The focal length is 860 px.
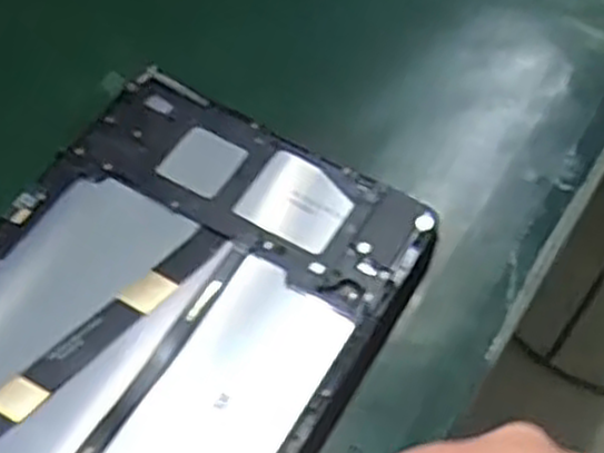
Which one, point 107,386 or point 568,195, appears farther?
point 568,195

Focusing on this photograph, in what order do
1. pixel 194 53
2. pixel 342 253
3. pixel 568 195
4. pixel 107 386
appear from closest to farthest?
pixel 107 386 → pixel 342 253 → pixel 568 195 → pixel 194 53

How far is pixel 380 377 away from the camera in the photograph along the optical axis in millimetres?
337

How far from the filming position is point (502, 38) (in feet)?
1.548

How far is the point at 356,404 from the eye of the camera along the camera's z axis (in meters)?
0.335

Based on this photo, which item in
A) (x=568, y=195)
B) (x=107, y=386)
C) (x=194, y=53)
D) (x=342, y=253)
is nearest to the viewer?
(x=107, y=386)

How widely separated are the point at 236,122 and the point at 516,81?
0.157m

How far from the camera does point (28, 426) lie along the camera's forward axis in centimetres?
29.9

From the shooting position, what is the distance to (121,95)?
392 mm

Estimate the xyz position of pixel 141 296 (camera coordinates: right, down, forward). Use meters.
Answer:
(-0.062, 0.028, 0.333)

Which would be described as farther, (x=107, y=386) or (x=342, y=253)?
(x=342, y=253)

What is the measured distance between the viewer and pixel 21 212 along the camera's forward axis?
1.156 feet

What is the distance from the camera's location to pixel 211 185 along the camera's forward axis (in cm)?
36.8

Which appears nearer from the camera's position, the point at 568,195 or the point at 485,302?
the point at 485,302

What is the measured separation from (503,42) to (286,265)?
199 millimetres

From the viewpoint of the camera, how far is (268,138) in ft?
1.256

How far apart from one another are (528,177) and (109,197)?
0.650ft

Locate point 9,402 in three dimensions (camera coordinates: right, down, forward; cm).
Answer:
(-10.4, 6.3, 30.4)

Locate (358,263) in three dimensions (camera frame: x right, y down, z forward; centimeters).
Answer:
(2.3, 1.5, 35.0)

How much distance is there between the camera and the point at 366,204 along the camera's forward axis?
1.199 ft

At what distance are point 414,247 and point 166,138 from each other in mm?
118

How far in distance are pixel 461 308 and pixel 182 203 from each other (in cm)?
12.6
